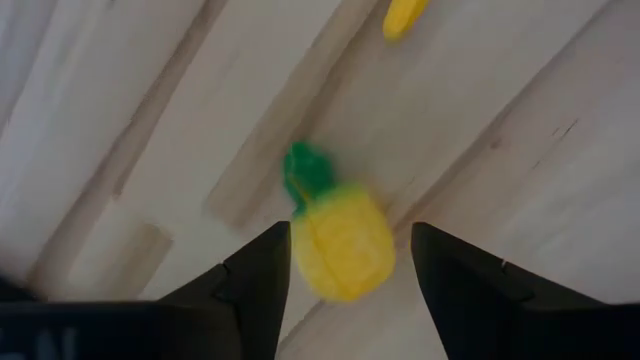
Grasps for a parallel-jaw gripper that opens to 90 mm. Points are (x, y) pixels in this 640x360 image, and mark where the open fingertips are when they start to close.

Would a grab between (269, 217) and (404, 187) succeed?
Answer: Yes

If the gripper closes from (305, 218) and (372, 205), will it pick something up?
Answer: No

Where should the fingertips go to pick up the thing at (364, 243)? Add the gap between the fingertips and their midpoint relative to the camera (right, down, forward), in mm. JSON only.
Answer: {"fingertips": [[275, 219], [402, 190]], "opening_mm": 66, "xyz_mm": [8, 11, 164]}

